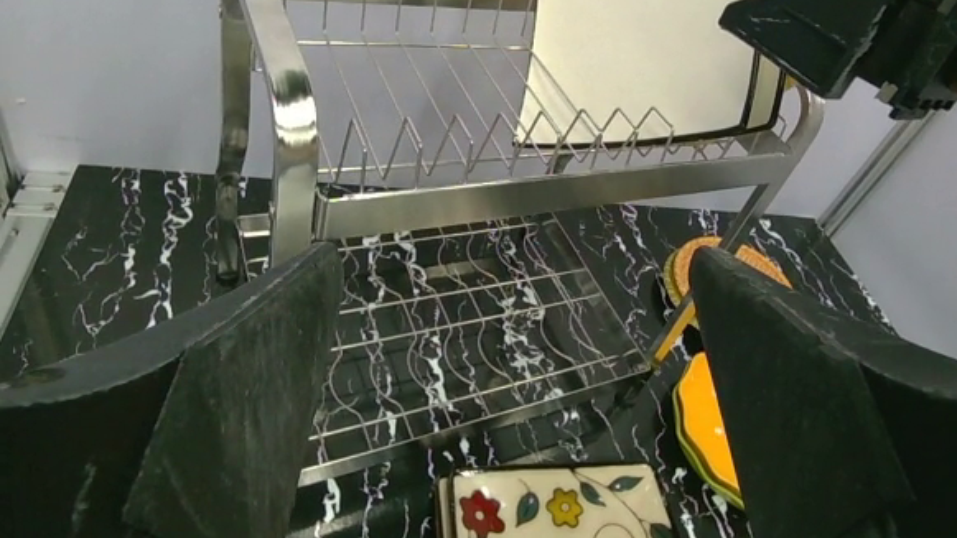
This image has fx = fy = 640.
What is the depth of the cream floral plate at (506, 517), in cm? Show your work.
Actual size ≈ 21.6 cm
Edge pixels: (438, 517), (667, 517)
Size in the image = 667 − 438 = 229 px
Depth = focal length × actual size / size in the image = 640 × 21.6 / 229 = 60.4 cm
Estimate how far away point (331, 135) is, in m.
0.799
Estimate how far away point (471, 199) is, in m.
0.363
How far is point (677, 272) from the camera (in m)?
0.865
